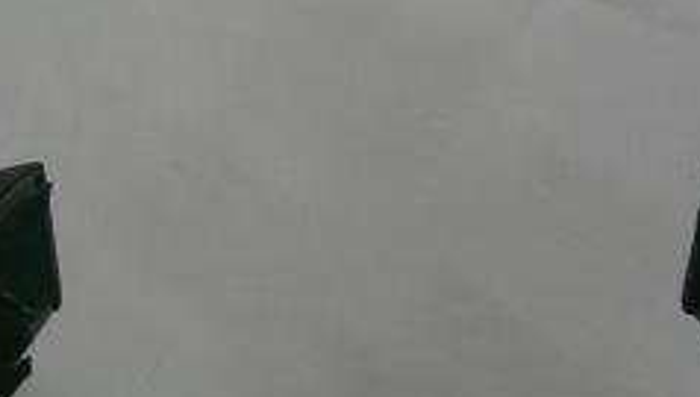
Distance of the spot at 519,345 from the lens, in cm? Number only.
17.5
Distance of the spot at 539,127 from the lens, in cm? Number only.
20.5
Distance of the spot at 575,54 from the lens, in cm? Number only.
21.8
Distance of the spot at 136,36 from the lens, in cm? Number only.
22.2
